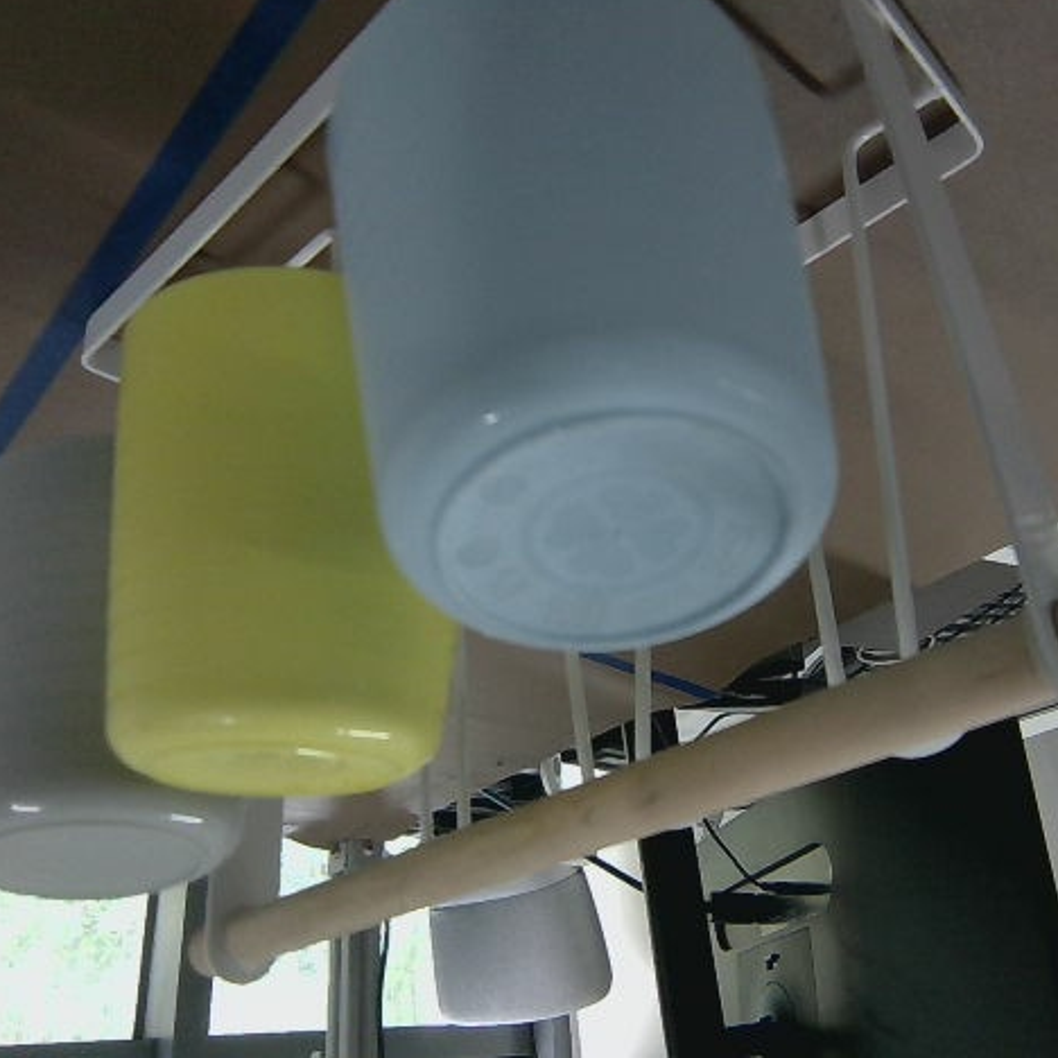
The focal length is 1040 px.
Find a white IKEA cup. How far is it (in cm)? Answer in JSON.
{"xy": [600, 426], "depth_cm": 12.3}
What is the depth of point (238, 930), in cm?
25.9
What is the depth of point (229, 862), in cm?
27.1
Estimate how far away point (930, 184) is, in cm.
19.8
